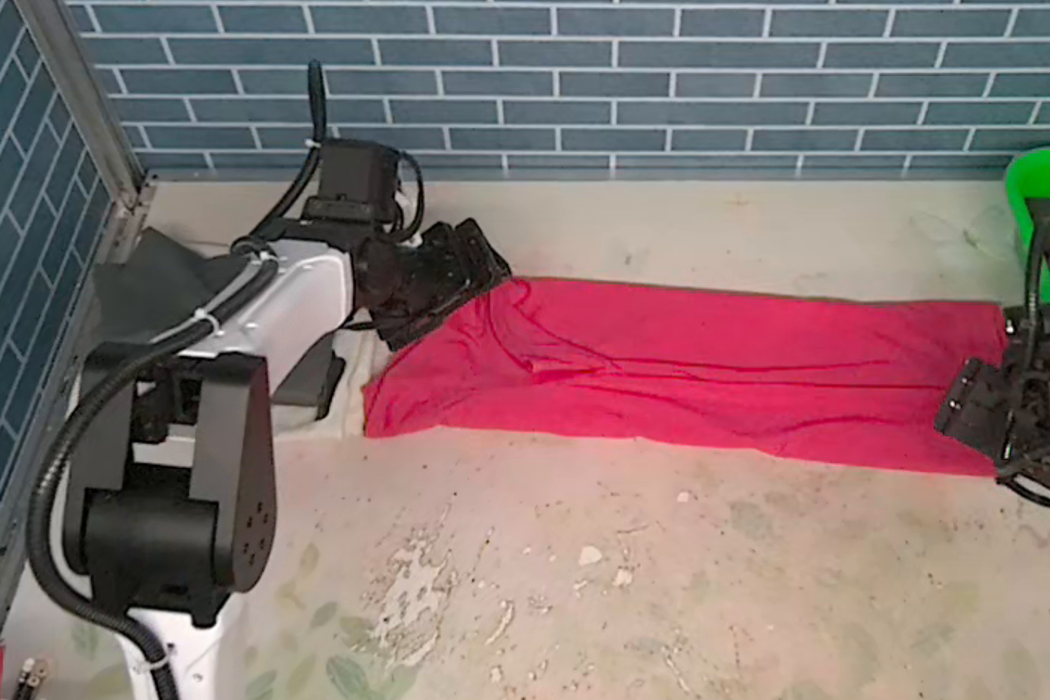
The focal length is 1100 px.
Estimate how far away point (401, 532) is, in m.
0.961
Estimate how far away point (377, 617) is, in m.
0.912
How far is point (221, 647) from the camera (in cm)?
58.8
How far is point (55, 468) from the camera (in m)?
0.492
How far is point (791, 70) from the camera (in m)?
1.162
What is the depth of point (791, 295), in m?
1.128
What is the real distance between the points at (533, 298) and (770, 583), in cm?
36.9
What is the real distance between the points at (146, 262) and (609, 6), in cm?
51.7
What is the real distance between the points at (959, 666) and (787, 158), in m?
0.594
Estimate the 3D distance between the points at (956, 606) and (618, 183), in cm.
58.5
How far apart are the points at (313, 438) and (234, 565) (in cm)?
44.7
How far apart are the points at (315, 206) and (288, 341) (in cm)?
19.0
